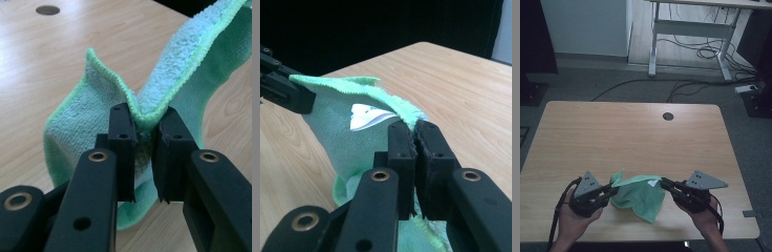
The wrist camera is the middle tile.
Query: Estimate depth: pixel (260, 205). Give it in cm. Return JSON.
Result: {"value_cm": 28.5}
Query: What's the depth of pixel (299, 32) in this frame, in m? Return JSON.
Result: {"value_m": 1.015}
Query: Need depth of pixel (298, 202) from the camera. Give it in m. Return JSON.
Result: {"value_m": 0.285}
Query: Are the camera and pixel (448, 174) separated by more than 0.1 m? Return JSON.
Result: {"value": false}
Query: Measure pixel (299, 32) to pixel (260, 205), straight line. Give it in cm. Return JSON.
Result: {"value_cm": 92.0}
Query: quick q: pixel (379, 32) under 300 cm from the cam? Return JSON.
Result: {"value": true}
